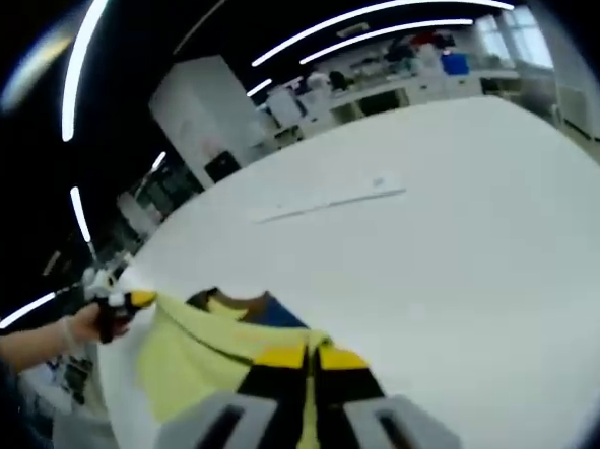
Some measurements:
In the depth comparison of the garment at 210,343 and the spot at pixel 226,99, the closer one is the garment at 210,343.
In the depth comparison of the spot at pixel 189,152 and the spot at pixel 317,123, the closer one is the spot at pixel 317,123.
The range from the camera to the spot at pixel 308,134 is 87 inches.
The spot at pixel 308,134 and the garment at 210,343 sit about 92 inches from each other.
